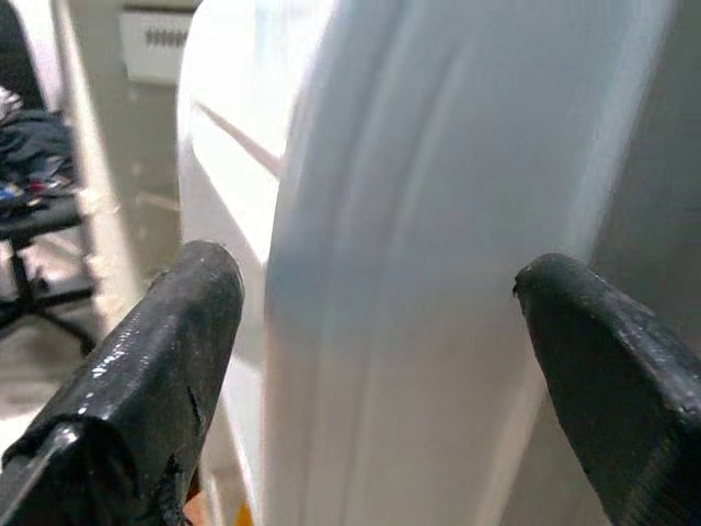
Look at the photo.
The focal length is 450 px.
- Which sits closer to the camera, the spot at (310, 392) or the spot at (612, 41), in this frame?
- The spot at (612, 41), it seems.
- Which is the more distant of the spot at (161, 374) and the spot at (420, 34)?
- The spot at (420, 34) is the farther one.
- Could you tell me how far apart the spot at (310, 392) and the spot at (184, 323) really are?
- My estimate is 0.072 meters.
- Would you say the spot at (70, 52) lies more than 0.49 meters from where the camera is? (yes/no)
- Yes.
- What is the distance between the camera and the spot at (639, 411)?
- About 0.063 meters.
